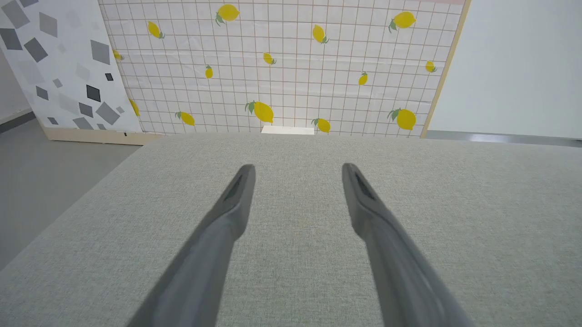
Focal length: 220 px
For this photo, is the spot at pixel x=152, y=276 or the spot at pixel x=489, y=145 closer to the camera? The spot at pixel x=152, y=276.
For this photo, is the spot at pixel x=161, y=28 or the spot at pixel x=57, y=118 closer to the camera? The spot at pixel x=161, y=28.
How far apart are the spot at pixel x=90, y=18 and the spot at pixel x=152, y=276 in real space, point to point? 1025 mm.
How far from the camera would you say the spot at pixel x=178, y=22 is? 774 mm.
